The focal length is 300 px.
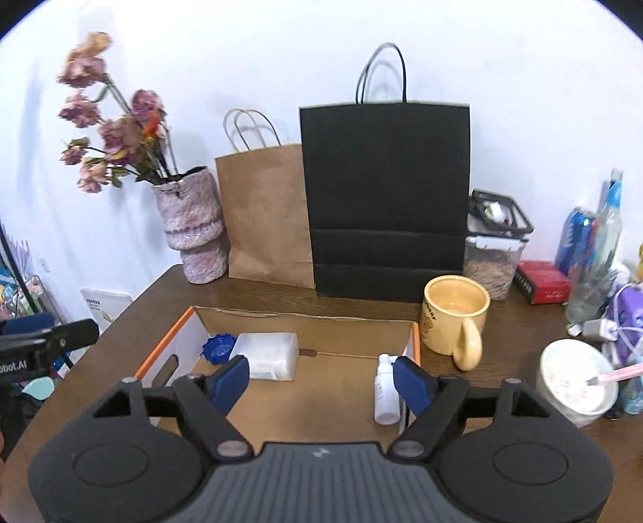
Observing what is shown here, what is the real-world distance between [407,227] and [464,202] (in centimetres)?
9.8

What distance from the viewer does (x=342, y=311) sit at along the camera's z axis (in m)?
0.51

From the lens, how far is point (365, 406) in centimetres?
34.1

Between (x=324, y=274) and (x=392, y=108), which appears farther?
(x=324, y=274)

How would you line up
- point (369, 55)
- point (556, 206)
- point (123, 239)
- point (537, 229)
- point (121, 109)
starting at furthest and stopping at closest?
1. point (123, 239)
2. point (121, 109)
3. point (537, 229)
4. point (556, 206)
5. point (369, 55)

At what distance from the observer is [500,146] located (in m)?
0.41

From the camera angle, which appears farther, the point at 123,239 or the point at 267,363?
the point at 123,239

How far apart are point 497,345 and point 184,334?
1.533 feet

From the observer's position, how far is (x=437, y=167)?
1.233ft

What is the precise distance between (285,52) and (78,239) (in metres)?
1.02

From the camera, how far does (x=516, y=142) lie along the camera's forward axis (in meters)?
0.40

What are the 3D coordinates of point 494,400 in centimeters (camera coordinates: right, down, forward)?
(5.4, 3.5, 7.9)

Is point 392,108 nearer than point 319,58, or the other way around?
point 392,108

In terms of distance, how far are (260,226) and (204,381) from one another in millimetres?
488

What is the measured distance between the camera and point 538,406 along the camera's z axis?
2.64 inches

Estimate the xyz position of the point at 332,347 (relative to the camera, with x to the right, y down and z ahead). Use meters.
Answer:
(0.014, 0.080, 0.411)

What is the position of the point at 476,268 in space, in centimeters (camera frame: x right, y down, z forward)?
(25.5, -3.7, 45.1)

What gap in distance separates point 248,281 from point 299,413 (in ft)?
1.15

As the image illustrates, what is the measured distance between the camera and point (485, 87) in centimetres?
36.0

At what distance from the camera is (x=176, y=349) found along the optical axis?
1.268ft

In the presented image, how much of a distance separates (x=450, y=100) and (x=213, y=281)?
23.53 inches

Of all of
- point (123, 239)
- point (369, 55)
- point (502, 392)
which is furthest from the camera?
point (123, 239)

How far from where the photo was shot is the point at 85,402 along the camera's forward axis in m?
0.36
